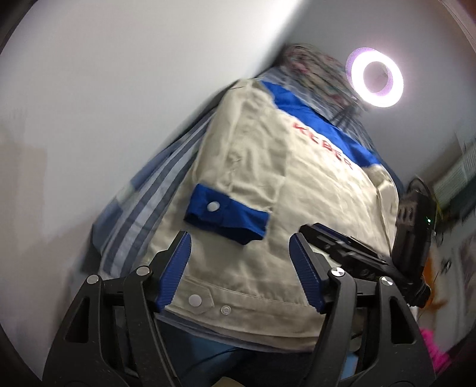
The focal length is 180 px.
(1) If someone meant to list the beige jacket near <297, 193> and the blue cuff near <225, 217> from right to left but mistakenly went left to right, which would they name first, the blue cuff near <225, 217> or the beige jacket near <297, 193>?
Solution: the blue cuff
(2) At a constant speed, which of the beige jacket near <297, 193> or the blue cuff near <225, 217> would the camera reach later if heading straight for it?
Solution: the beige jacket
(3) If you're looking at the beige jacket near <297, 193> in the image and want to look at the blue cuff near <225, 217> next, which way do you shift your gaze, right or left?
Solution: left
